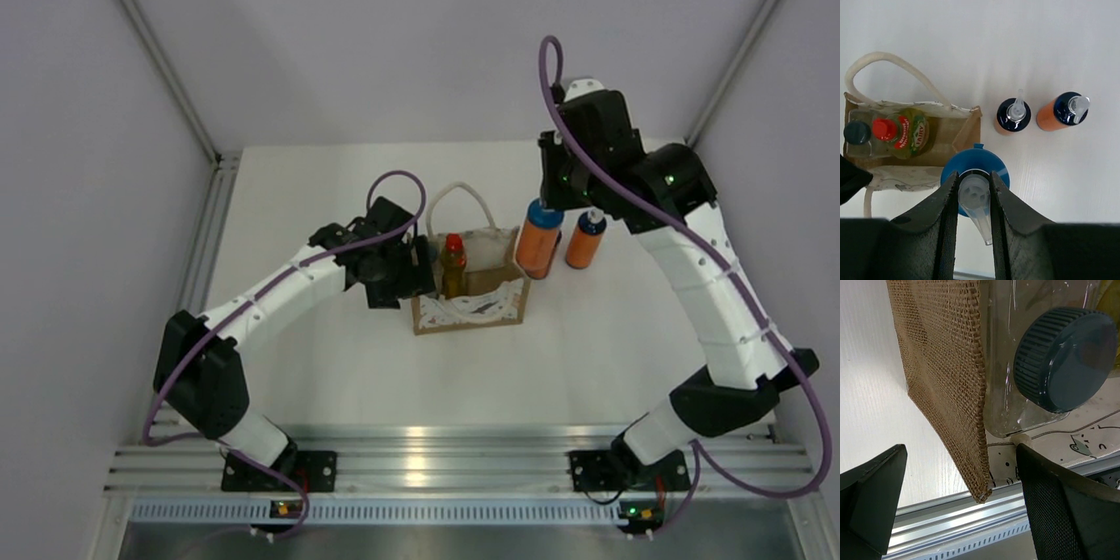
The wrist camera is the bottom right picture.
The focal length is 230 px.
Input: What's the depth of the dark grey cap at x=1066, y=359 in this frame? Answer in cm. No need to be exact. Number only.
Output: 7
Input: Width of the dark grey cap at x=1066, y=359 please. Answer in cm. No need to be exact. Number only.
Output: 3
